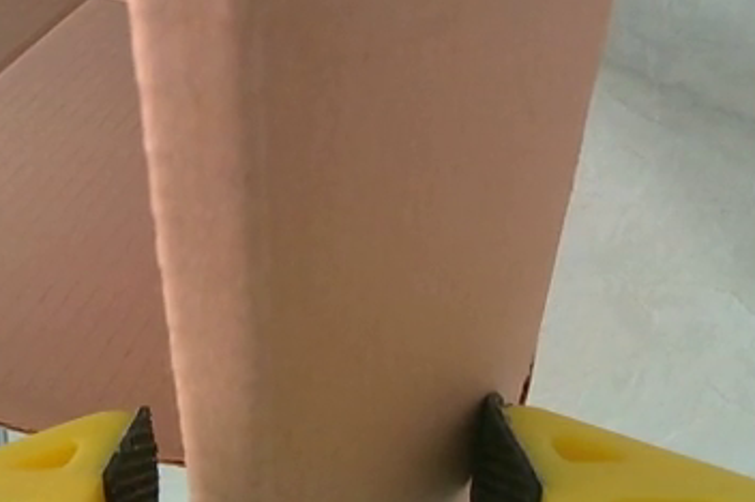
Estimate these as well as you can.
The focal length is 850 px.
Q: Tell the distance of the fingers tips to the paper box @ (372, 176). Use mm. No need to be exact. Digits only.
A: 43
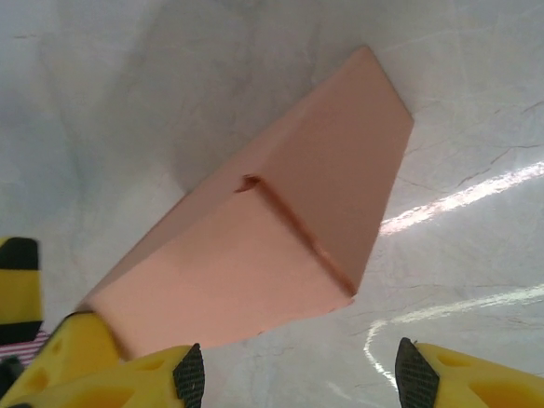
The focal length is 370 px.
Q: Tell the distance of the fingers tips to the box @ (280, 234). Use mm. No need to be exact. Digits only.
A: 34
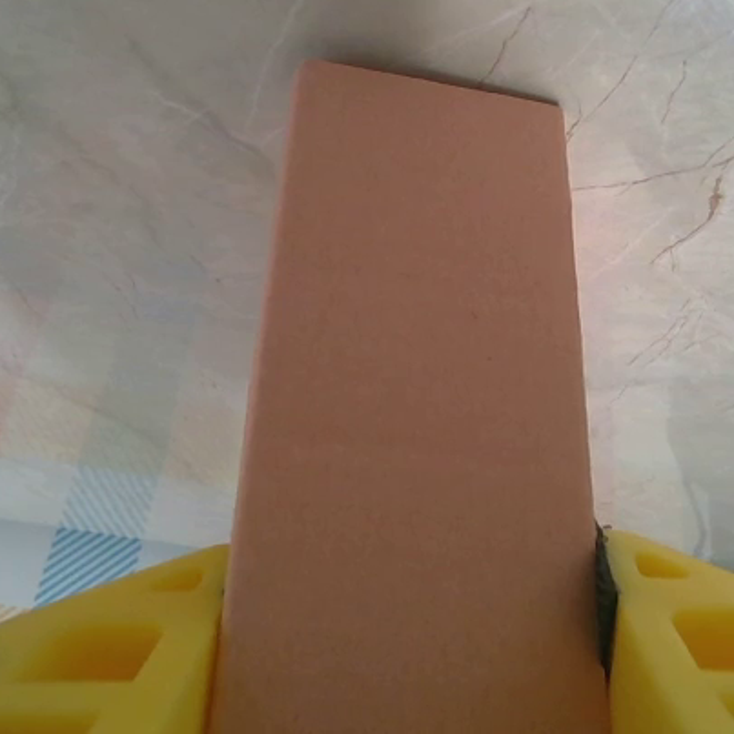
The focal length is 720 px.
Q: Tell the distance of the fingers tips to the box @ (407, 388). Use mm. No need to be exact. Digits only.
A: 26
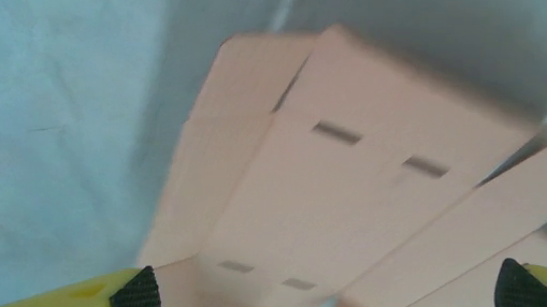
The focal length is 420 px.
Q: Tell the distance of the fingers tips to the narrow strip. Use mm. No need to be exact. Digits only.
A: 142
